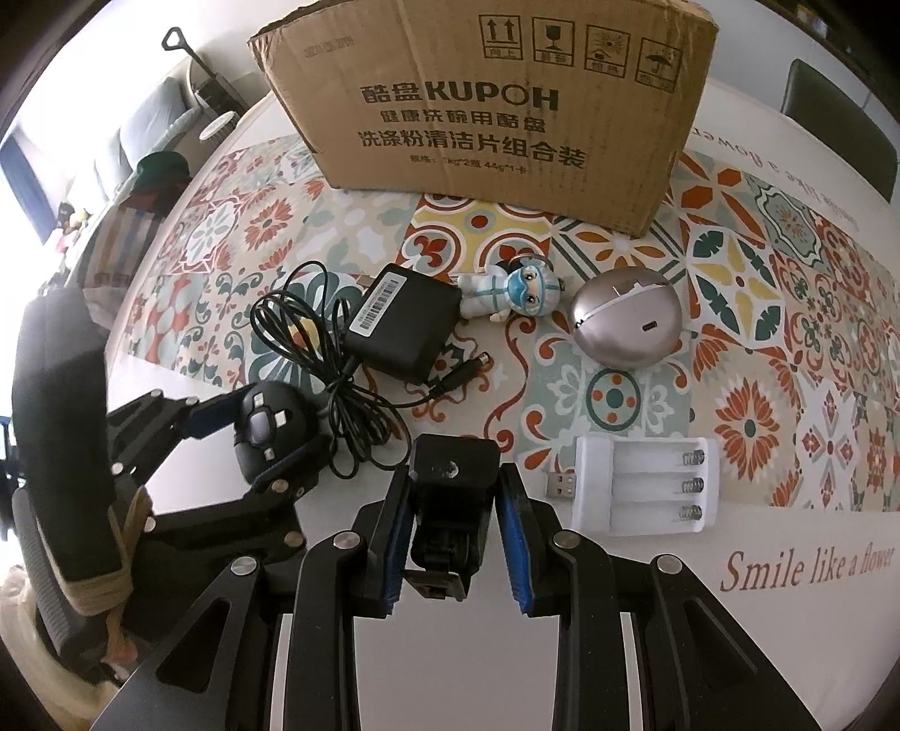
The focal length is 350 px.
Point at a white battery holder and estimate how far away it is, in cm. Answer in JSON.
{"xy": [633, 486], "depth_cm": 14.2}
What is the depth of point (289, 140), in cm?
28.4
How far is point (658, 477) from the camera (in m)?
0.141
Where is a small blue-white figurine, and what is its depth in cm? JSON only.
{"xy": [532, 290], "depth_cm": 15.8}
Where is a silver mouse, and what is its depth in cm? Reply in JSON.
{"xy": [626, 315], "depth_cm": 14.3}
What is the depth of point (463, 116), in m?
0.138
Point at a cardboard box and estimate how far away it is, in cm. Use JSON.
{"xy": [545, 105], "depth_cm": 11.6}
